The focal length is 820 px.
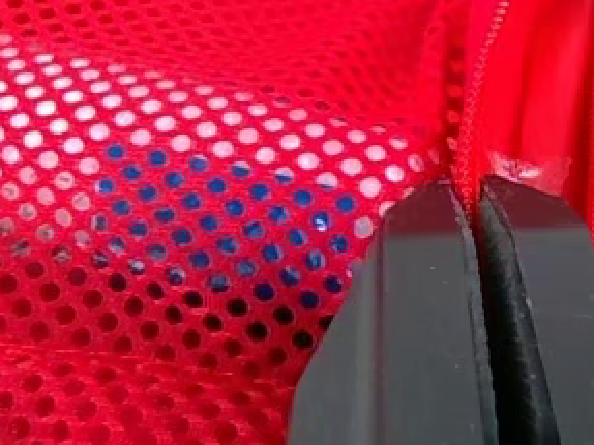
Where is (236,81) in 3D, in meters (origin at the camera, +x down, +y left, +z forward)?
(-0.021, 0.008, 0.120)

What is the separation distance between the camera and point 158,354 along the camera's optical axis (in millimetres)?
101

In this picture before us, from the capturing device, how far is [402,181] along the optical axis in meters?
0.10

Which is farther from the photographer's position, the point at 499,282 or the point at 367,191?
the point at 367,191

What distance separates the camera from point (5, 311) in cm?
10.3

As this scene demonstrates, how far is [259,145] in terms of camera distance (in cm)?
11.3

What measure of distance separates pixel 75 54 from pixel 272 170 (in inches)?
1.49

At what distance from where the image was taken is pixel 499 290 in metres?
0.07

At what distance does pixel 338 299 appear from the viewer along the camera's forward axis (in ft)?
0.33

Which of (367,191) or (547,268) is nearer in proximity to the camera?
(547,268)

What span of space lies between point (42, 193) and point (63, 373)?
24 mm

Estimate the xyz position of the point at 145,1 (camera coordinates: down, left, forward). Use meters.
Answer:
(-0.035, 0.024, 0.130)

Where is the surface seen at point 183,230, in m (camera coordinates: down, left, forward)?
(0.001, 0.014, 0.107)

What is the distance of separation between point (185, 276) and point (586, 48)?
0.241ft

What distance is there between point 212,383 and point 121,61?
52mm

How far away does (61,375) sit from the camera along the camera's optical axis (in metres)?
0.10

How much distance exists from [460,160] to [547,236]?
0.110 ft

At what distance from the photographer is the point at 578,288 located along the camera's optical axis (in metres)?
0.07

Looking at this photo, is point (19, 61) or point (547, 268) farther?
point (19, 61)

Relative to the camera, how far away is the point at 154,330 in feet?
0.34
